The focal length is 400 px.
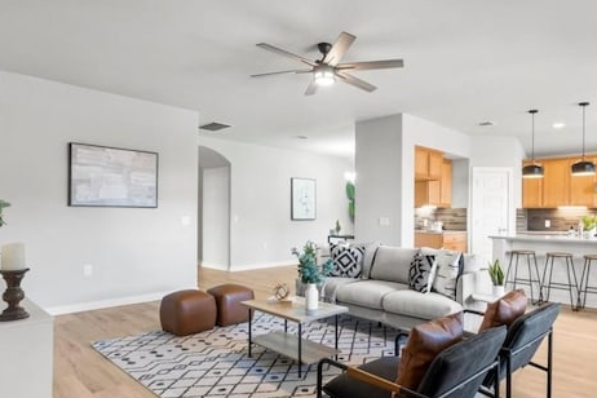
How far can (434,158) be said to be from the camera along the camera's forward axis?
6.84m

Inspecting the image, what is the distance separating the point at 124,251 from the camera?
18.4ft

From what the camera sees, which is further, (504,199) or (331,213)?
(331,213)

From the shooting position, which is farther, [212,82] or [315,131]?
[315,131]

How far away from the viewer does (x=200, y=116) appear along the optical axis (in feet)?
21.4

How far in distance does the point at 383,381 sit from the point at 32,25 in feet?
12.6

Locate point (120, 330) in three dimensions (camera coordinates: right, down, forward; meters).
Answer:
(-1.85, 1.39, 4.39)

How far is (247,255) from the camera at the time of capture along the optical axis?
28.8ft

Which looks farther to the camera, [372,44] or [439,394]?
[372,44]

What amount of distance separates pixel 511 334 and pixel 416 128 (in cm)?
466

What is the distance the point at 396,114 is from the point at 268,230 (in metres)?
4.26

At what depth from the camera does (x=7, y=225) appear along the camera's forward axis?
4.72 meters

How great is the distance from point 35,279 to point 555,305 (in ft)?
17.3

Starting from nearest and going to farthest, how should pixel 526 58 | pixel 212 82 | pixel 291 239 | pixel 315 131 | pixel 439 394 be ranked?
1. pixel 439 394
2. pixel 526 58
3. pixel 212 82
4. pixel 315 131
5. pixel 291 239

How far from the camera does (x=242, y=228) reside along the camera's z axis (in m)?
8.69

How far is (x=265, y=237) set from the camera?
9.08m

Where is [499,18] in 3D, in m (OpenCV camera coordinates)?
(1.55, -1.39, 3.02)

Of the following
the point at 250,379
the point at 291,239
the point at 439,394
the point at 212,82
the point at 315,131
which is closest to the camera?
the point at 439,394

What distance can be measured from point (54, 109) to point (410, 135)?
4690 millimetres

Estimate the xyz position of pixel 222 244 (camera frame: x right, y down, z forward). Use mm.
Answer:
(-1587, 998, 8824)

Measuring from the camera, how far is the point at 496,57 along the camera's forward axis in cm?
375

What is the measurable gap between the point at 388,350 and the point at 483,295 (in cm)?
120
